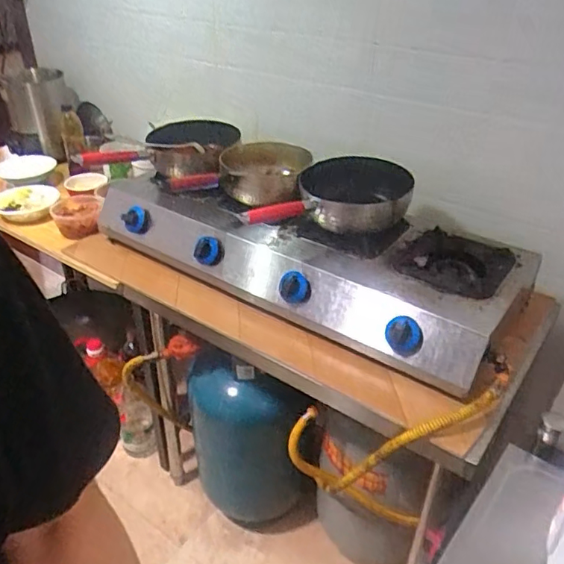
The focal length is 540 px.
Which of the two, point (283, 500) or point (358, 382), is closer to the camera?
point (358, 382)

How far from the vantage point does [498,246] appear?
42.28 inches

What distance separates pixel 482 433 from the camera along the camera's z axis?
829 mm

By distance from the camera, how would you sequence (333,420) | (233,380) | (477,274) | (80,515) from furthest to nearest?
1. (233,380)
2. (333,420)
3. (477,274)
4. (80,515)

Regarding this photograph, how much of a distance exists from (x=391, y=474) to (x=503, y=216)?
1.964 ft

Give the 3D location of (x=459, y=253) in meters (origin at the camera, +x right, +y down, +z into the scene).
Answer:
(0.353, -0.057, 1.081)

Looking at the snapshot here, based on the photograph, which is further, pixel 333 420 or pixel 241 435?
pixel 241 435

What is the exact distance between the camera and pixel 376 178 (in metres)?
1.21

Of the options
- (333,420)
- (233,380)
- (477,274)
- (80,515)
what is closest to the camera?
(80,515)

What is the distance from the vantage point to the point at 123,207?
1.30m

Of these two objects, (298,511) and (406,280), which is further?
(298,511)

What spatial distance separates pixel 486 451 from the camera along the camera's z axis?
81.1 cm

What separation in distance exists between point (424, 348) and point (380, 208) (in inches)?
10.93

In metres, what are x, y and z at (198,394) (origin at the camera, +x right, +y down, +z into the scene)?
(-0.199, 0.266, 1.289)

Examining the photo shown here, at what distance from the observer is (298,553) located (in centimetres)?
145.9

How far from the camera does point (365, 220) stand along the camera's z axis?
1042 mm

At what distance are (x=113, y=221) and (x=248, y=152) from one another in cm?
37.4

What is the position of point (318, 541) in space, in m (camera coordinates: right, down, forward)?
(0.103, 0.720, 1.511)

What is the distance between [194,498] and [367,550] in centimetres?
53.2

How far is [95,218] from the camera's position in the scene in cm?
142.5

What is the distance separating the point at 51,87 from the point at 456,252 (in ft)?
4.95

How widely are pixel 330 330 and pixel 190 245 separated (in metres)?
0.39

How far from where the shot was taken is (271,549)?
1462 mm
